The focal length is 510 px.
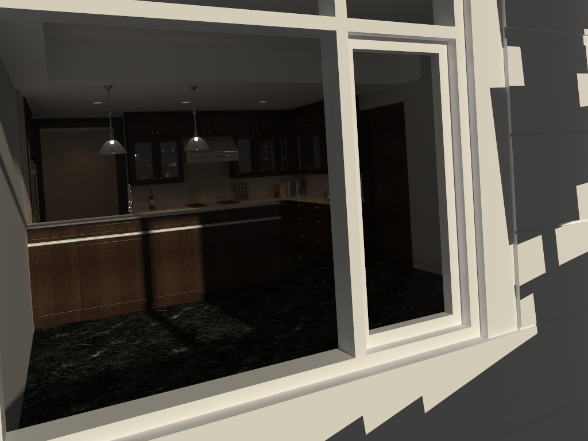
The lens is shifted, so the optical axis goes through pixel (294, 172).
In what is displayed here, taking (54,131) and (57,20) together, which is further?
(54,131)

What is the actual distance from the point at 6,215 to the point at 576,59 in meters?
3.77

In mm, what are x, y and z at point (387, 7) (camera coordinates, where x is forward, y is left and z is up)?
(4822, -888, 1568)

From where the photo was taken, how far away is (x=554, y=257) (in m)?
2.92

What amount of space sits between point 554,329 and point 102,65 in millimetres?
4840

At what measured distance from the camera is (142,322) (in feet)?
17.5

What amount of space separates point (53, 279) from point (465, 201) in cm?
444

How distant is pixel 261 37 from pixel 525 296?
13.0 ft

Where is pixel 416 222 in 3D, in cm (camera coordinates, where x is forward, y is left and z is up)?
(701, -169, -69)

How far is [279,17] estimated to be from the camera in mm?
2229

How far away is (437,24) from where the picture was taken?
2795 mm

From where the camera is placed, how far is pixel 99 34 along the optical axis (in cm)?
513

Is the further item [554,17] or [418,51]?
[554,17]

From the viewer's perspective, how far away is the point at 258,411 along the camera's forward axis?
2083 millimetres

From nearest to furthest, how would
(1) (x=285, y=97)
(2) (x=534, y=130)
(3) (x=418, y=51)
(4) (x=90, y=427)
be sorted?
(4) (x=90, y=427) < (3) (x=418, y=51) < (2) (x=534, y=130) < (1) (x=285, y=97)

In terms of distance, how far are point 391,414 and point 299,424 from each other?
493 millimetres

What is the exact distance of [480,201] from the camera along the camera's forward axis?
2688 millimetres

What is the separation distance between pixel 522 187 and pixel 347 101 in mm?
1164

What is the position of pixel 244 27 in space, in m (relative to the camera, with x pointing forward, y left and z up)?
(2.21, 0.22, 0.63)

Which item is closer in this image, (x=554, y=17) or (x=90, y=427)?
(x=90, y=427)

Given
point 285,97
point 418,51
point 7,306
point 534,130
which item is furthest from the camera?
point 285,97

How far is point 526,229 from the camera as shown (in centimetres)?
283

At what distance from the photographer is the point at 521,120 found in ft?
9.18
